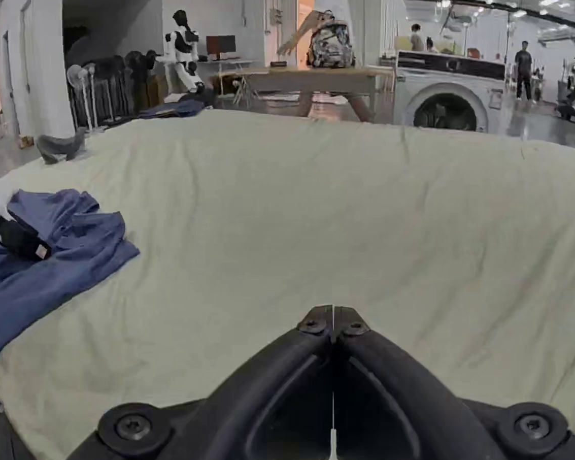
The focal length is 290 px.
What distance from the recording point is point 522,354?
0.204 metres

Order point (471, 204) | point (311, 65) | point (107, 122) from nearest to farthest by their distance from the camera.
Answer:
point (471, 204) → point (311, 65) → point (107, 122)

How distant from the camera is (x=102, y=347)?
26.0 centimetres

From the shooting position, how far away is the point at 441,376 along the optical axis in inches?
8.45

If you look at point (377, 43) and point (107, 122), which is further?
point (377, 43)

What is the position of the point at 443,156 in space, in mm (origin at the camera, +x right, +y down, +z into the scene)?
(383, -175, 622)

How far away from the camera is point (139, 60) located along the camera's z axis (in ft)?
12.584

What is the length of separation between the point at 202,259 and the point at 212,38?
5.727 metres

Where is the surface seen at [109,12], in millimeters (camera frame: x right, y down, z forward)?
(-3781, -3983, 3928)

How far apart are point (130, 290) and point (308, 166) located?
422 mm

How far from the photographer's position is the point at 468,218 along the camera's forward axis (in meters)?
0.398

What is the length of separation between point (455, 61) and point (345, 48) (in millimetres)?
578

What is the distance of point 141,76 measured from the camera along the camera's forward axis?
395.6 centimetres

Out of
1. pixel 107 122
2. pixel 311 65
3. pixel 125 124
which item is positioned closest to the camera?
pixel 125 124

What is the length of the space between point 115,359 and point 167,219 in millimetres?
257

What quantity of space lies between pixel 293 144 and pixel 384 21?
6422 mm

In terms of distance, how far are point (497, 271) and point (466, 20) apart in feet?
27.466

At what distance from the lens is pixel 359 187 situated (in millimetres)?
515

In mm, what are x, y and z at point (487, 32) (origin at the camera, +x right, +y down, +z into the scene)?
(5085, -5002, 4943)

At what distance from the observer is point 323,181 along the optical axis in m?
0.541

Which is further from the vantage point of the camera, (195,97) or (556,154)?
(195,97)

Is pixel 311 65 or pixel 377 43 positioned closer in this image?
pixel 311 65

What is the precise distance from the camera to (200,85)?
356.8 centimetres
